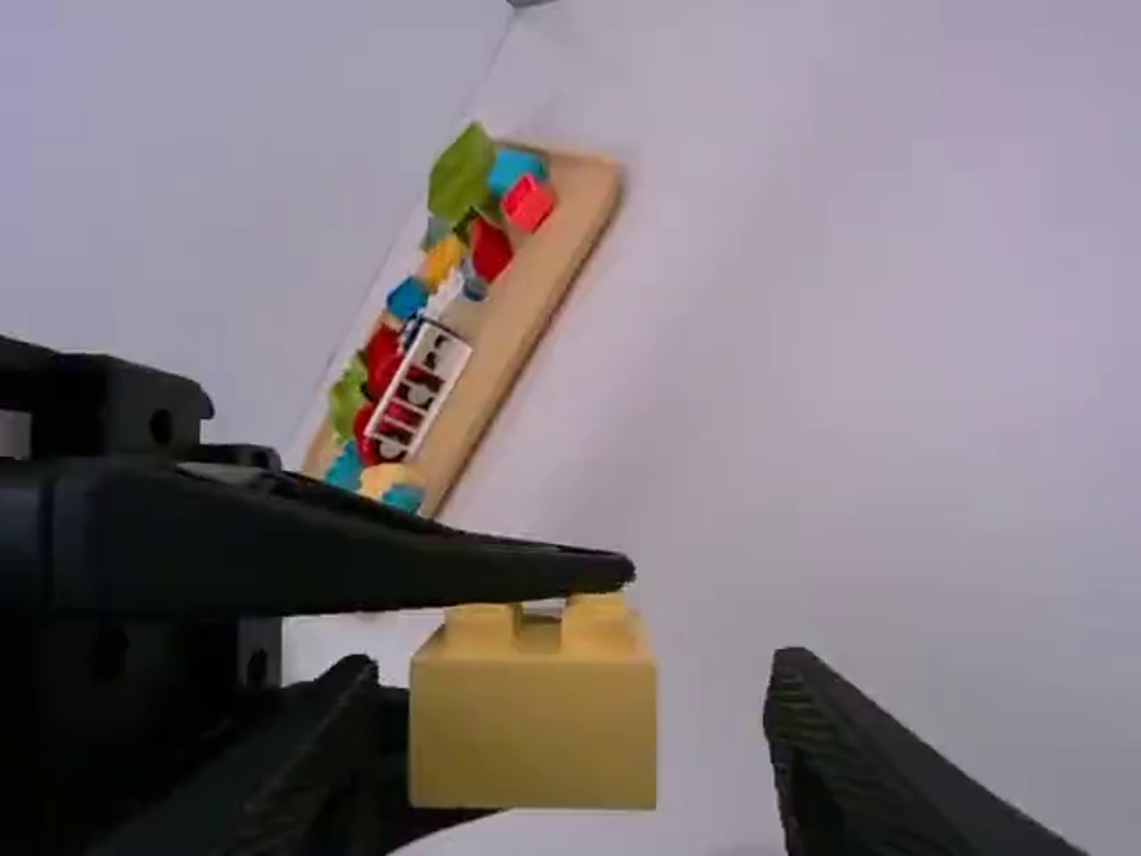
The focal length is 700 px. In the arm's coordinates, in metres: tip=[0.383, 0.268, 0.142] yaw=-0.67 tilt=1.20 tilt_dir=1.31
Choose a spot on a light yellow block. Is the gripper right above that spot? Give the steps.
Light yellow block: at (532, 705)
Spot straight below the gripper: (577, 692)
Error right in the picture ~ 0.006 m, ignoring height (the point only appears left of the landing spot because of the viewpoint)
Error up in the picture ~ -0.004 m
Picture right, in the arm's axes = (cos(yaw), sin(yaw)) = (cos(-0.67), sin(-0.67)) = (0.784, -0.621)
Picture up, in the arm's axes = (-sin(yaw), cos(yaw)) = (0.621, 0.784)
Move = error right * picture right + error up * picture up = 0.006 * (0.784, -0.621) + (-0.004) * (0.621, 0.784) = (0.002, -0.007) m
Target = tip + move = (0.383, 0.268) + (0.002, -0.007) = (0.385, 0.261) m
Distance to move = sqrt(0.002**2 + (-0.007)**2) = 0.007 m
Lined up (within 0.02 m)? 0.007 < 0.02, so yes
